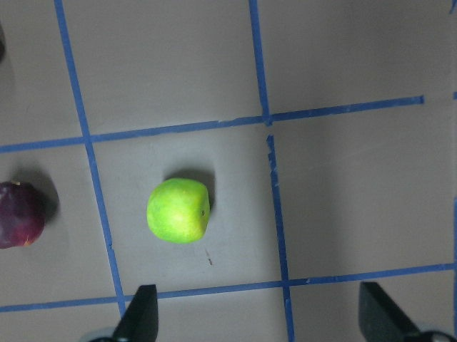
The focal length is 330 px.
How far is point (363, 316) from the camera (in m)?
0.139
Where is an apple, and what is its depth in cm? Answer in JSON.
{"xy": [178, 203], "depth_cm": 38.2}
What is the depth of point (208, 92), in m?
0.424
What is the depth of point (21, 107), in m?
0.432
